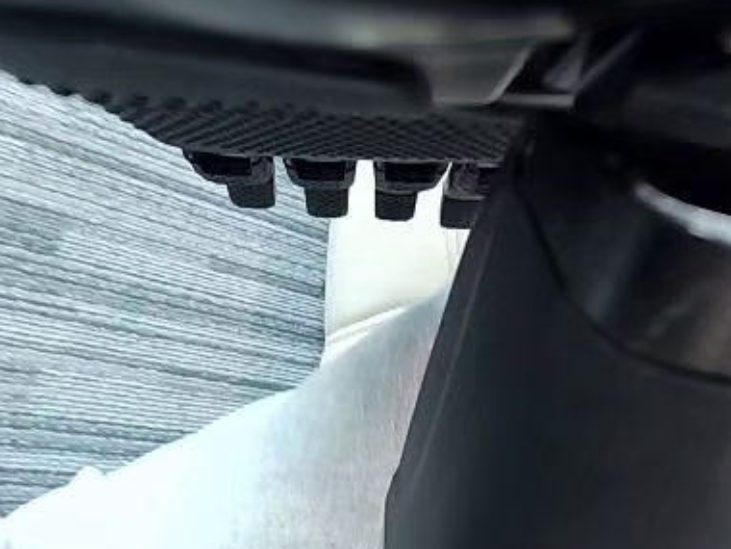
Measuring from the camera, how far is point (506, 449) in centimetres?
5.6

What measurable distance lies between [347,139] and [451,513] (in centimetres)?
4.5

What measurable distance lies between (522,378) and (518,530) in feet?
0.052

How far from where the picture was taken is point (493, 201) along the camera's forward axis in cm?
6.2

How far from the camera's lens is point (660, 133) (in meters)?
0.050

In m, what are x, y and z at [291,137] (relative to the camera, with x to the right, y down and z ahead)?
(-0.009, -0.017, 0.071)

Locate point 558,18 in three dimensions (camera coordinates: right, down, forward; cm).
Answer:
(1.6, -2.1, 4.8)

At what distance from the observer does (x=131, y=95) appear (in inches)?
2.41

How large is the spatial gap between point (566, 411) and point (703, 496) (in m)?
0.014

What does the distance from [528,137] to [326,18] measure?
0.023m

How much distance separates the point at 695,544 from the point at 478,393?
2.4 centimetres

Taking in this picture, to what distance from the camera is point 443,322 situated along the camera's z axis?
6.6 centimetres

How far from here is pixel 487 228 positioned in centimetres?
6.1

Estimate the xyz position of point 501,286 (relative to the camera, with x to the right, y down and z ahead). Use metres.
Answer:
(0.014, 0.001, 0.057)

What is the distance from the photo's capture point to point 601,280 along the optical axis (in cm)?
4.9

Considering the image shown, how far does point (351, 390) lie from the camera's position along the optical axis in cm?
16.1

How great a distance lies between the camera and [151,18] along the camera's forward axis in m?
0.050
